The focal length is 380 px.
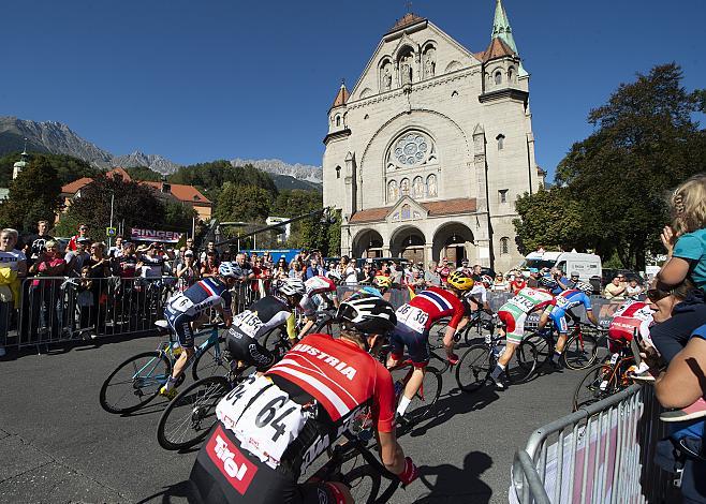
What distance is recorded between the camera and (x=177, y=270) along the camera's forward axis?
9891 mm

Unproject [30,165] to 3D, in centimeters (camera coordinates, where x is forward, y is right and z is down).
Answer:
(5241, -4399, -1178)

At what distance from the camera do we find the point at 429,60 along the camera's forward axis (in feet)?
127

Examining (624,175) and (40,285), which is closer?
(40,285)

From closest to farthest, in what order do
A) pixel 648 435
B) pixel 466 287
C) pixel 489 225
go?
pixel 648 435
pixel 466 287
pixel 489 225

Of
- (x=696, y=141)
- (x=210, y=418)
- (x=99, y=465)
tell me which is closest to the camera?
(x=99, y=465)

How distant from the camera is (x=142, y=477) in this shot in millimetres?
3266

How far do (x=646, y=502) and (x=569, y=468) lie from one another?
4.56 ft

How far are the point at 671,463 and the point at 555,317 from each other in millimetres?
5642

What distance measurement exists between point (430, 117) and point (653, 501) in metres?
38.3

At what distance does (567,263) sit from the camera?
23938 mm

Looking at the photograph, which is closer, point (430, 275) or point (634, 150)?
point (430, 275)

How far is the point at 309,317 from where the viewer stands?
23.3ft

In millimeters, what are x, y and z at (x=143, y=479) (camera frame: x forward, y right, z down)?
(3230, -1764, 1917)

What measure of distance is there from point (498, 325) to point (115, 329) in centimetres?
898

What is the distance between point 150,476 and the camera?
3.29 m

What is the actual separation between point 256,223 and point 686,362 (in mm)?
70759

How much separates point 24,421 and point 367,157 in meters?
38.5

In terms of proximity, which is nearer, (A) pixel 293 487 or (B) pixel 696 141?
(A) pixel 293 487

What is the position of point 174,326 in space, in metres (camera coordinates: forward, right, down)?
(4.95, -2.30, 0.96)

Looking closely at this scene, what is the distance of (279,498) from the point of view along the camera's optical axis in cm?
167

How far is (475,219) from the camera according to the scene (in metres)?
33.1

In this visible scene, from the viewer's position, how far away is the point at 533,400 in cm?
556
